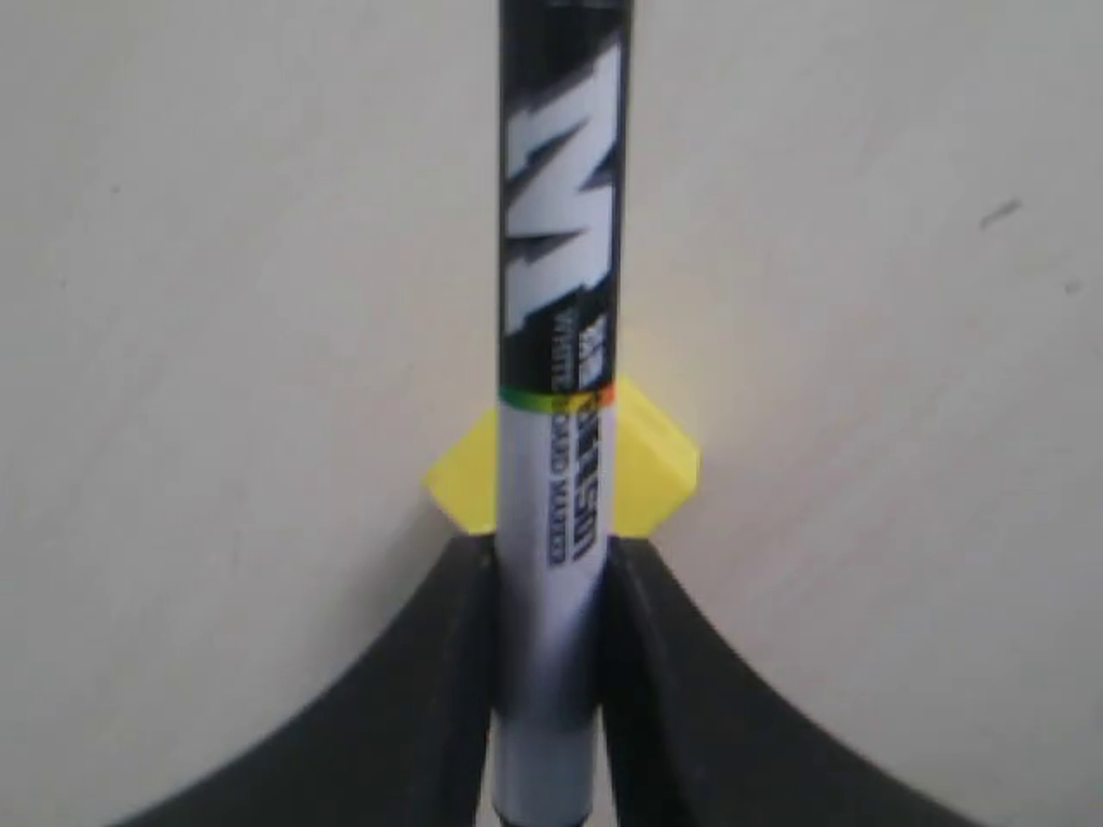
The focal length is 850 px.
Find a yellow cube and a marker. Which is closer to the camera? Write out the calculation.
Yellow cube: at (660, 467), depth ≈ 24.6 cm
Marker: at (560, 259), depth ≈ 9.1 cm
Comparison: 9.1 < 24.6
Answer: marker
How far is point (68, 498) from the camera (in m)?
0.364
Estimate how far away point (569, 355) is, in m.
0.094
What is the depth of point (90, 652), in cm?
37.2
